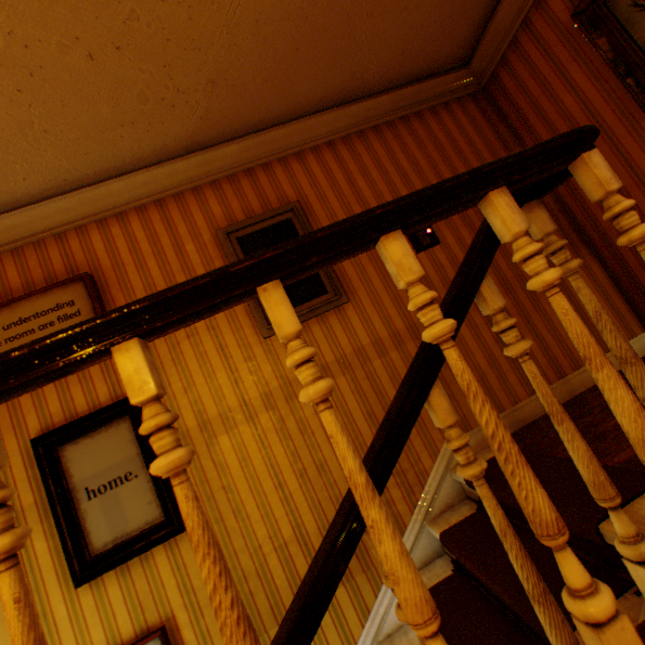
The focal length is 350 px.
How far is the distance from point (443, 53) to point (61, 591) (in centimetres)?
513

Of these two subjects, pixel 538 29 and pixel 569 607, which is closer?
pixel 569 607

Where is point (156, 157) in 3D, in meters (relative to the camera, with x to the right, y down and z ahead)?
(-1.35, -1.34, 2.85)

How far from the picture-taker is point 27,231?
9.01ft

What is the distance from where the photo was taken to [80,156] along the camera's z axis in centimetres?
255

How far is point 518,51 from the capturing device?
3062 mm

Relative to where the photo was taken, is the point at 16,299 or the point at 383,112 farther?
the point at 383,112

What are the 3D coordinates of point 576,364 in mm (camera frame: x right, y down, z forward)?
(2151, 360, 2907)

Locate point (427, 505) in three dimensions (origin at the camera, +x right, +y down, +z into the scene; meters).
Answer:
(0.77, 1.34, 2.53)

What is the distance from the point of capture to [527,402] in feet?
9.13

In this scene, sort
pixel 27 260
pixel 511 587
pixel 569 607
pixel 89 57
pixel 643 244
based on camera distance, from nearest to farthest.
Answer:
pixel 569 607, pixel 643 244, pixel 511 587, pixel 89 57, pixel 27 260

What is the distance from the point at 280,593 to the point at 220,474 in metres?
0.87

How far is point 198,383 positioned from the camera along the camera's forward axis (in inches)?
103

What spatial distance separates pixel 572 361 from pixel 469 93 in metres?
2.80

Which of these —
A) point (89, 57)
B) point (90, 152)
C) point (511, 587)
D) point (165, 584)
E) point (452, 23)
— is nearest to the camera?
point (511, 587)

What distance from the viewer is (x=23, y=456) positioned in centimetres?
240

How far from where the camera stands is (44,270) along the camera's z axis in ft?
8.97

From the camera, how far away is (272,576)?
2.34m

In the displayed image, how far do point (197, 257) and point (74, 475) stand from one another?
178 centimetres

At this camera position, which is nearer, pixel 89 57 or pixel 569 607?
pixel 569 607

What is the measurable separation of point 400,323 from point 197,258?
1751mm

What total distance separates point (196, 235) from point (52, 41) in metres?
1.35

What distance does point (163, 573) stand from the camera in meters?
2.30
